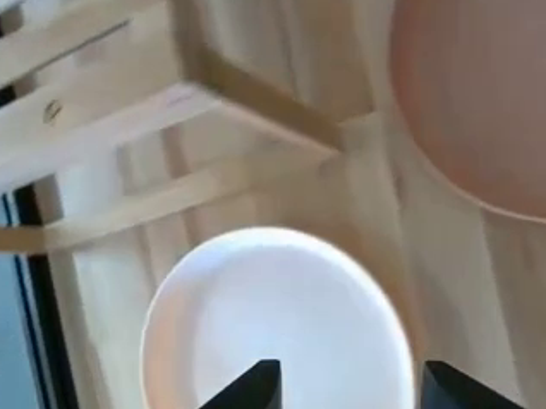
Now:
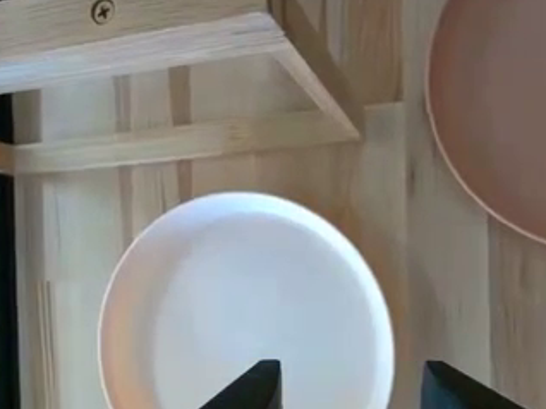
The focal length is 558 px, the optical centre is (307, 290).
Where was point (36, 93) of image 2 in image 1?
[52, 176]
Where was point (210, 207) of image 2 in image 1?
[216, 249]
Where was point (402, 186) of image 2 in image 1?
[391, 192]
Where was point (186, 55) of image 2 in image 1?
[138, 131]
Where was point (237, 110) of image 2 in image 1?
[227, 153]
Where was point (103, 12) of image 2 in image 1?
[55, 113]
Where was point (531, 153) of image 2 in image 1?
[508, 135]
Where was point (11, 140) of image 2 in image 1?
[39, 221]
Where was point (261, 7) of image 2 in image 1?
[180, 79]
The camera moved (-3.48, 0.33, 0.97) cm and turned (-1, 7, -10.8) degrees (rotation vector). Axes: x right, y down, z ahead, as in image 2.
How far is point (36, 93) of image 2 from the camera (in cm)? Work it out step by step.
Same point in image 1: (52, 176)
Lens distortion: small
With the camera's turn undone = (52, 176) rotated by (1, -7, 10.8) degrees = (-7, 102)
Disparity in x = -7 − 36 = -43 px
Pixels from centre = -7 − 307 = -314 px
Depth = (focal length × move right − pixels from centre × move ahead) ÷ disparity = (558 × (-3.48) − (-314) × 0.97) ÷ (-43) = (-1941.84 − (-304.58)) ÷ (-43) = -1637.26 ÷ (-43) = 38.1 cm
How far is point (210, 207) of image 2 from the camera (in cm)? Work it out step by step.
Same point in image 1: (216, 249)
Lens distortion: small
With the camera's turn undone = (216, 249) rotated by (1, -7, 10.8) degrees = (155, 215)
Disparity in x = 155 − 210 = -55 px
Pixels from centre = 155 − 307 = -152 px
Depth = (focal length × move right − pixels from centre × move ahead) ÷ disparity = (558 × (-3.48) − (-152) × 0.97) ÷ (-55) = (-1941.84 − (-147.44)) ÷ (-55) = -1794.4 ÷ (-55) = 32.6 cm
